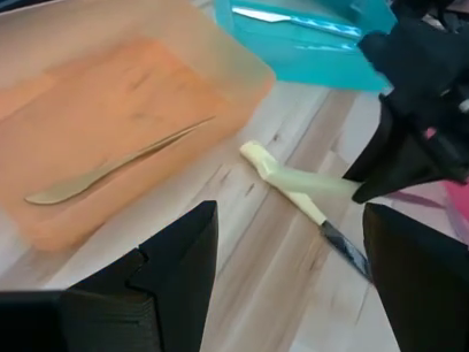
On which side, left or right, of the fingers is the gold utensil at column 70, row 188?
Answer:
left
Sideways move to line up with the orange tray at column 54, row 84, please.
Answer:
left 8.1 inches
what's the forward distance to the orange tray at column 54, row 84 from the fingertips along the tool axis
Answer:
approx. 10.3 inches
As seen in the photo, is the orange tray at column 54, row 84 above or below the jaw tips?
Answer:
above
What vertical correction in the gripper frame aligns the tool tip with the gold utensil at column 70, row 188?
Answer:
down 2.9 inches
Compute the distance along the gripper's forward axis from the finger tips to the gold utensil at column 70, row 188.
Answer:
approx. 7.0 inches
